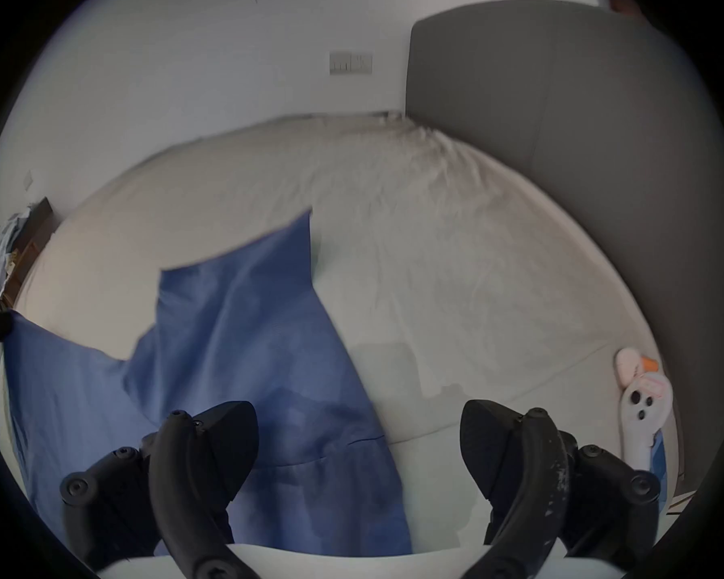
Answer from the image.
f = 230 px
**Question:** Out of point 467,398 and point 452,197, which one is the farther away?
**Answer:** point 452,197

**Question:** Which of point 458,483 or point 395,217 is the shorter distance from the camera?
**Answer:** point 458,483

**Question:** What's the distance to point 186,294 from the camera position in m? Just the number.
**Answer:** 0.171

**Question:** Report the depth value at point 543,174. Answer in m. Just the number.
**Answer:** 0.319

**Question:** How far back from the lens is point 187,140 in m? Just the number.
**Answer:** 0.685

